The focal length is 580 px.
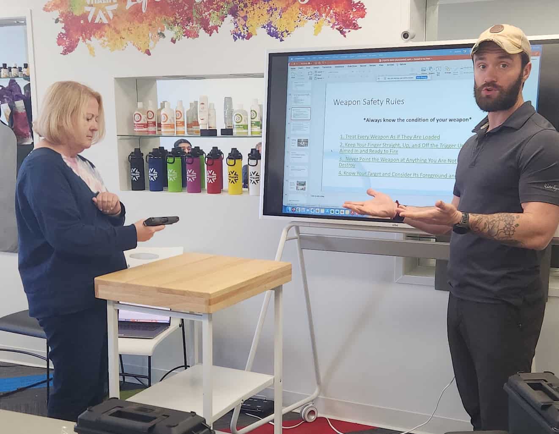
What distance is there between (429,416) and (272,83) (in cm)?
164

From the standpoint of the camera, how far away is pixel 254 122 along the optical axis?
2.84 m

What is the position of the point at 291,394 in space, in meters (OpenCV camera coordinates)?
(0.06, 0.89, 2.92)

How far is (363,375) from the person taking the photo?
277 cm

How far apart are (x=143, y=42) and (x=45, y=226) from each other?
60.1 inches

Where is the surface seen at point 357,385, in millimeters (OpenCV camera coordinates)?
(373, 804, 2793)

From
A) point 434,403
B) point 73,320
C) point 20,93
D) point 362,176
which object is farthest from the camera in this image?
point 20,93

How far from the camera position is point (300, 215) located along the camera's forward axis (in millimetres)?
2346

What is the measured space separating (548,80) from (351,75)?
2.26 feet

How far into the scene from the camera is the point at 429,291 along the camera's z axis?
2590 millimetres

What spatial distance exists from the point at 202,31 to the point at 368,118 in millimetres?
1079

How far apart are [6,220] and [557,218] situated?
2936mm

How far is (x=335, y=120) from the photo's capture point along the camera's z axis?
2.27 metres

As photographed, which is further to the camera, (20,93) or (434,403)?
(20,93)

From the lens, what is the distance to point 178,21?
287cm

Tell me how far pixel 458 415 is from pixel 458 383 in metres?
0.77

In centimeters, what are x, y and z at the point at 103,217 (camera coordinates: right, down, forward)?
(-59, 0, 194)

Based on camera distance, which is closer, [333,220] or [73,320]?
[73,320]

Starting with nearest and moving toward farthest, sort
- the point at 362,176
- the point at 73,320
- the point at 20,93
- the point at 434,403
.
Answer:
1. the point at 73,320
2. the point at 362,176
3. the point at 434,403
4. the point at 20,93

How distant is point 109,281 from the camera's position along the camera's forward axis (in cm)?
169

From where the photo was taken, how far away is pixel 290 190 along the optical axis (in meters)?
2.35

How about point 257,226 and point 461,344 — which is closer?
point 461,344

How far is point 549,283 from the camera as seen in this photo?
2.38 metres
